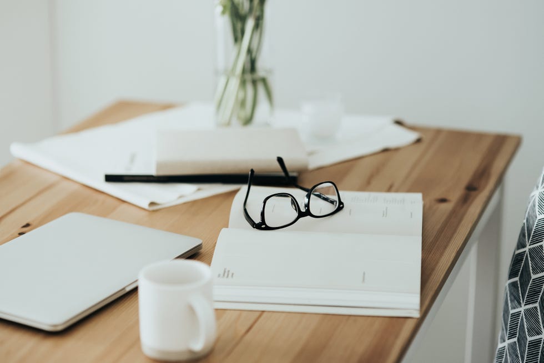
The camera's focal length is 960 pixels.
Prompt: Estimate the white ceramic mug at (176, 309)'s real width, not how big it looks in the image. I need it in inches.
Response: 2.7in

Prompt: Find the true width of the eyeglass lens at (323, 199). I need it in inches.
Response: 1.7in

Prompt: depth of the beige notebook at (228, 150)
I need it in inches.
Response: 53.1in

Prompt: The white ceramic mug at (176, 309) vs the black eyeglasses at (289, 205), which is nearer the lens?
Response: The white ceramic mug

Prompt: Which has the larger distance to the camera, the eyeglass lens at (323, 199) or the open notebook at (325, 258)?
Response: The eyeglass lens

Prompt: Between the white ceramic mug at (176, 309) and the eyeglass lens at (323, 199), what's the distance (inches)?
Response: 14.0in

